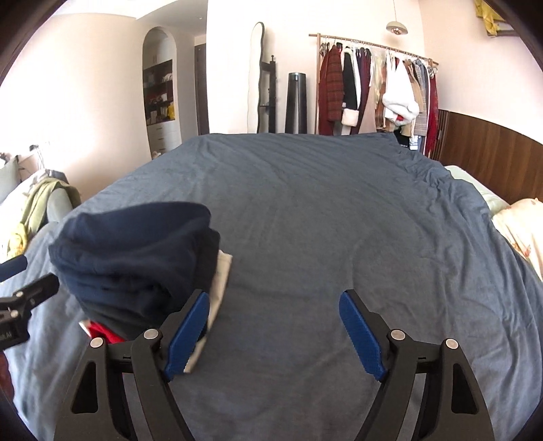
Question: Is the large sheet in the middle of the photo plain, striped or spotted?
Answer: Plain, with some wrinkles

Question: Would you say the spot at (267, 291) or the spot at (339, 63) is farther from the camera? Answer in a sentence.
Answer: Between the spot at (267, 291) and the spot at (339, 63), the more distant from the lens is the spot at (339, 63).

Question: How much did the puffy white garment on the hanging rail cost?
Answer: The photo doesn't show what the white garment cost, so I can't tell.

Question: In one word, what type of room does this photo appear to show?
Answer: Bedroom

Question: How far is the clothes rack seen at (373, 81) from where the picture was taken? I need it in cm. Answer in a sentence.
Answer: The distance between the lens and the clothes rack seen at (373, 81) is 102.3 cm.

